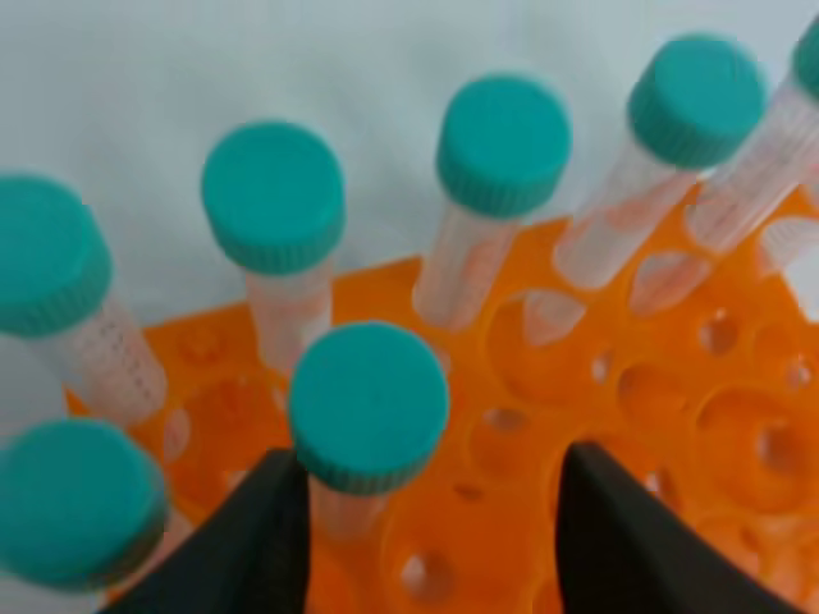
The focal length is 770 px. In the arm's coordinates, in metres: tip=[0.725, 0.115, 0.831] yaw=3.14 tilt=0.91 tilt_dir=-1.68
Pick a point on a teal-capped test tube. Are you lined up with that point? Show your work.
Teal-capped test tube: pixel (366, 402)
Where the gripper would land, going straight down: (382, 592)
Offset right in the image ≈ -0.014 m
Offset up in the image ≈ 0.000 m
Image right, in the arm's axes = (cos(yaw), sin(yaw)) = (cos(3.14), sin(3.14)) = (-1.000, 0.002)
Image up, in the arm's axes = (-sin(yaw), cos(yaw)) = (-0.002, -1.000)
Move = offset right × image right + offset up × image up = -0.014 × (-1.000, 0.002) + 0.000 × (-0.002, -1.000) = (0.014, 0.000) m
Goal = tip + move = (0.725, 0.115) + (0.014, 0.000) = (0.739, 0.115) m
Distance to move = √(0.014² + 0.000²) = 0.014 m
Lined up (within 0.02 m)? 0.014 < 0.02, so yes
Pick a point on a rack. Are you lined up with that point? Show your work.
Rack: pixel (640, 385)
Where the gripper would land, going straight down: (382, 592)
Offset right in the image ≈ 0.056 m
Offset up in the image ≈ 0.039 m
Image right, in the arm's axes = (cos(yaw), sin(yaw)) = (cos(3.14), sin(3.14)) = (-1.000, 0.002)
Image up, in the arm's axes = (-sin(yaw), cos(yaw)) = (-0.002, -1.000)
Move = offset right × image right + offset up × image up = 0.056 × (-1.000, 0.002) + 0.039 × (-0.002, -1.000) = (-0.056, -0.039) m
Goal = tip + move = (0.725, 0.115) + (-0.056, -0.039) = (0.669, 0.076) m
Distance to move = √((-0.056)² + (-0.039)²) = 0.068 m
Lined up (within 0.02 m)? 0.068 ≥ 0.02, so no
